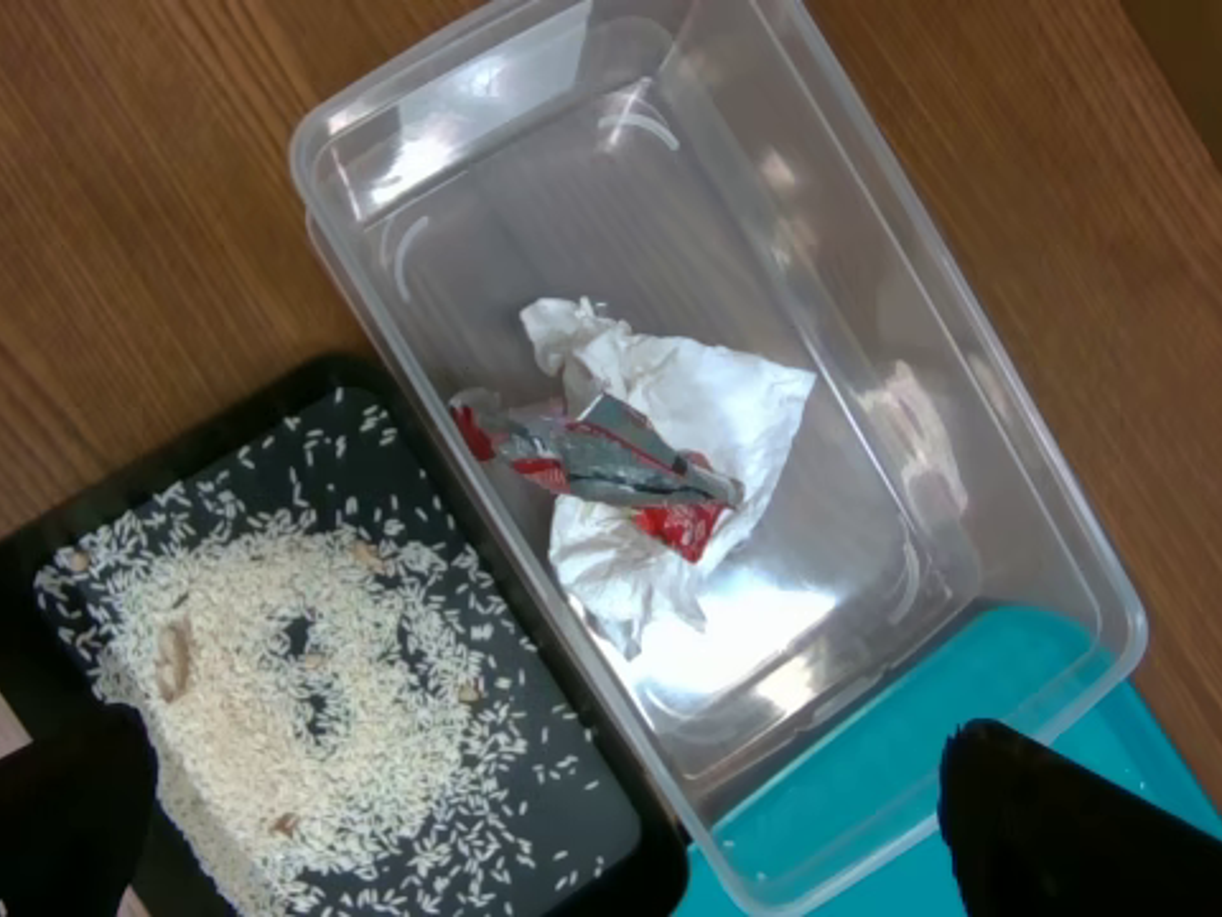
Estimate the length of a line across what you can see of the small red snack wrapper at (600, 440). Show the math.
Real size ≈ 3.8 cm
Edge pixels: (575, 494), (620, 400)
Size in the image = sqrt((620 - 575)^2 + (494 - 400)^2) = 104 px
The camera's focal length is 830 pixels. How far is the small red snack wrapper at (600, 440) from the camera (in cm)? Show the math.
Distance from the camera = focal length * real size / size in the image = 830 * 3.8 / 104 = 30.3 cm
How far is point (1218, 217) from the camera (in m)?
0.434
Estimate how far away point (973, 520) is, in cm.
37.2
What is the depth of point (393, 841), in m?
0.362
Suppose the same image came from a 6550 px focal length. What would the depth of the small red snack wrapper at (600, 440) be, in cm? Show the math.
Distance from the camera = focal length * real size / size in the image = 6550 * 3.8 / 104 = 239.3 cm
